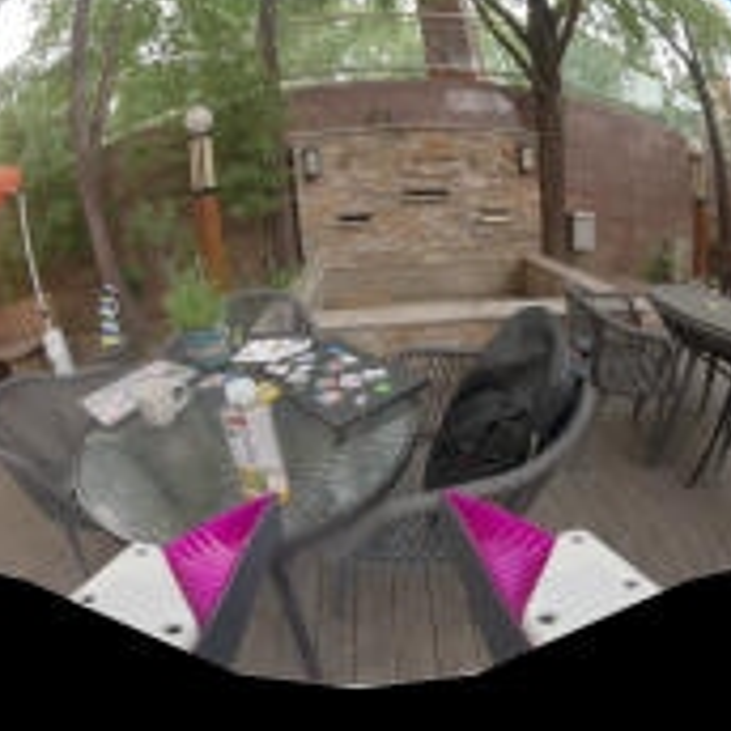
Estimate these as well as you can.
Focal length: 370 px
How far away does the spot at (x=354, y=329) sit from the point where this was shot (metres)? Digits only. -> 2.08
Need to know if the brick wall at (x=414, y=184) is further from the camera than the small upright bottle at (x=261, y=435). -> Yes
Give me the range from the camera to the black bag at (x=507, y=397). I need it in metres. Digits only. -> 0.67
The spot at (x=575, y=104) — depth (metres)? Digits only. -> 2.95
What's the as-the-crow-flies distance from the brick wall at (x=414, y=184) to the black bag at (x=507, y=397) (metres)? Digits only. -> 3.24
Check if the spot at (x=571, y=461) is closer to camera than the spot at (x=87, y=346). -> Yes
how much behind the spot at (x=367, y=490) is the spot at (x=210, y=184)
I need it in metres. Digits only. -> 1.88
